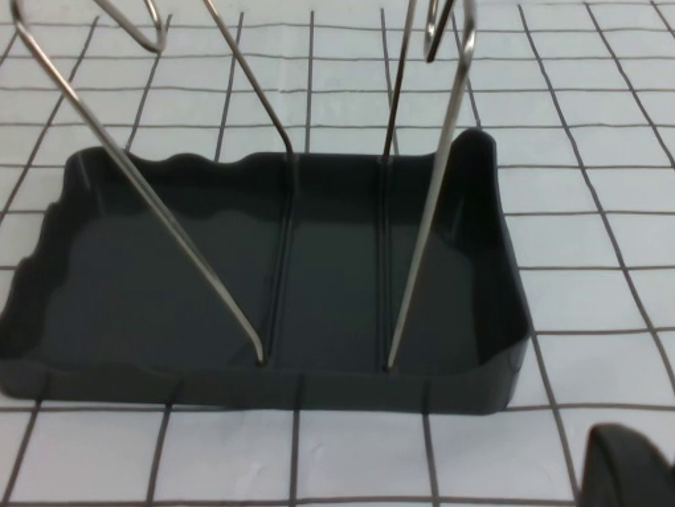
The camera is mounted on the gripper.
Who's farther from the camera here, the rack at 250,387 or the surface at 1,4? The surface at 1,4, I'd say.
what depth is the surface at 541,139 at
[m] Its depth is about 0.444 m.
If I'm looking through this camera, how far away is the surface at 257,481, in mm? Its depth is about 284 mm.
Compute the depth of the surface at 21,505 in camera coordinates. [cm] I'd estimate 27.6 cm.
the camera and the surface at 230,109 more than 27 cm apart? Yes
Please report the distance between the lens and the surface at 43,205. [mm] Roughly 398 mm.
